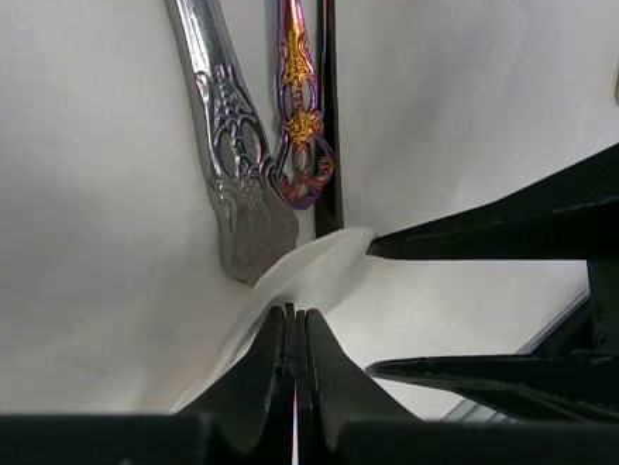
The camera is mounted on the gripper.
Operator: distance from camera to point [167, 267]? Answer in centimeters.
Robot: 14.1 centimeters.
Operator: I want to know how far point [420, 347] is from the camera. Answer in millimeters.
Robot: 262 millimeters.
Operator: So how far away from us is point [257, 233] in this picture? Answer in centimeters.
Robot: 15.6 centimeters.
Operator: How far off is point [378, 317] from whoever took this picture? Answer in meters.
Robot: 0.224 meters.
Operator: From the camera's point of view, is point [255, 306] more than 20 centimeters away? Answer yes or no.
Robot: No.
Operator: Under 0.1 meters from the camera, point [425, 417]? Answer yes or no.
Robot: No.
